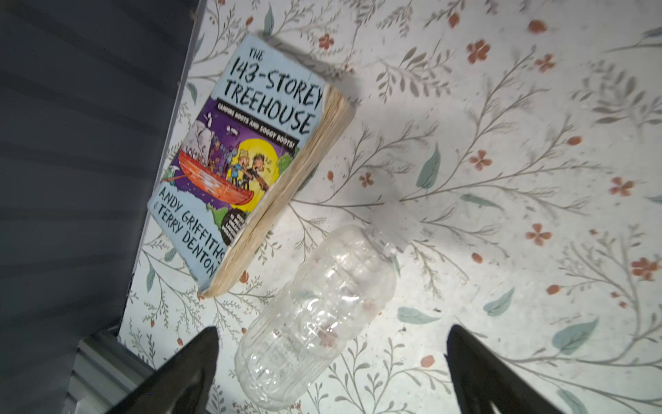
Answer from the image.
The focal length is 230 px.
1. To grab the paperback book at (x=247, y=154), do I steer left or right? Tell me briefly.
Looks like left.
2. My camera shows the paperback book at (x=247, y=154); should I move up or down in this frame to point straight at it? Answer in a sentence.
Move up in the image.
3. How far sideways must you move the gripper to be aligned with the bottle at (x=314, y=315)? Tell me briefly.
Probably 0.009 m left.
4. Moving forward 0.07 m along where it's aimed, does the hand stay short of the paperback book at (x=247, y=154)? Reply YES or NO.
YES.
